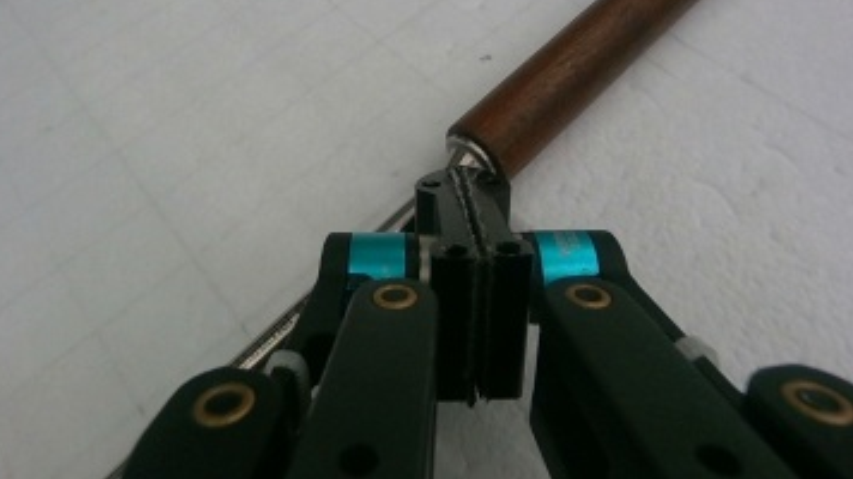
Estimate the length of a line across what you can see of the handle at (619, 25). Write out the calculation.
True span: about 1.6 cm
Opposite edges: (597, 2), (642, 49)
Span in the image = sqrt((642 - 597)^2 + (49 - 2)^2) = 65 px
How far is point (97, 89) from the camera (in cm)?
14.2
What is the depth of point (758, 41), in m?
0.135
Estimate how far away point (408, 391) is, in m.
0.053
